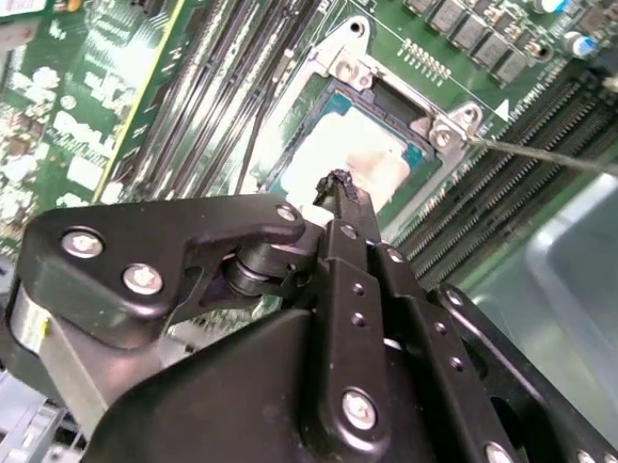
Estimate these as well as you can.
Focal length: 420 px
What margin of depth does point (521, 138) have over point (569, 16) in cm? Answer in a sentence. Point (521, 138) is farther from the camera than point (569, 16) by 2.3 centimeters.
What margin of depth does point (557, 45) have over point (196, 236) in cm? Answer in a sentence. Point (557, 45) is farther from the camera than point (196, 236) by 6.3 centimeters.
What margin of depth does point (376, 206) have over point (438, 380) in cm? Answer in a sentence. Point (376, 206) is farther from the camera than point (438, 380) by 10.3 centimeters.
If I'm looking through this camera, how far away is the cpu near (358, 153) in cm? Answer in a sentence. The scene depth at the cpu near (358, 153) is 17.1 centimeters.
